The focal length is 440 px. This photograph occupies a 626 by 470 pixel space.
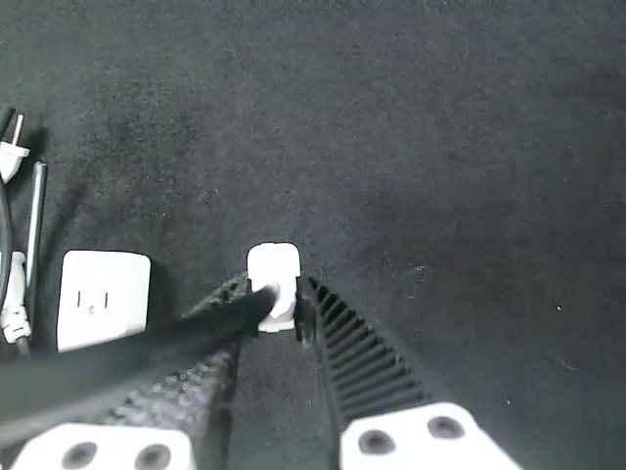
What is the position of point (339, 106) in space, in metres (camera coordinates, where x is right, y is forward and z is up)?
(0.014, 0.197, 0.054)

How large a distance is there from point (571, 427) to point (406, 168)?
11.6 centimetres

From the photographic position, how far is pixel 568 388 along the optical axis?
167 mm

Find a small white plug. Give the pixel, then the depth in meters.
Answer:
(272, 278), 0.125 meters

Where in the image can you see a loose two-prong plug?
[11,158]

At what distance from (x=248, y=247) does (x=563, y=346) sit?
130mm

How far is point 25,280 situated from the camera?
20.1 cm

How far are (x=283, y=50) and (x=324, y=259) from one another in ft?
0.32

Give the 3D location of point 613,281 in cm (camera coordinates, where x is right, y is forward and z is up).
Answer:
(11.8, 17.1, -2.0)

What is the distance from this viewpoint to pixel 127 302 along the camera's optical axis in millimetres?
177

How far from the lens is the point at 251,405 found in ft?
0.60

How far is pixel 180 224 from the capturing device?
0.651 ft

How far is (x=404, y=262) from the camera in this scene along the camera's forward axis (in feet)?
0.60

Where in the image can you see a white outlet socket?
(103, 299)

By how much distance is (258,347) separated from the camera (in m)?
0.19

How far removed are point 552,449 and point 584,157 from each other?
0.373ft

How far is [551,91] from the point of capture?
18.6 cm

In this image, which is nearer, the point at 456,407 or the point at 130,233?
the point at 456,407

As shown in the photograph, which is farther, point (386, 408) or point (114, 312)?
point (114, 312)

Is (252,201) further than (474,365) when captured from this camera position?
Yes
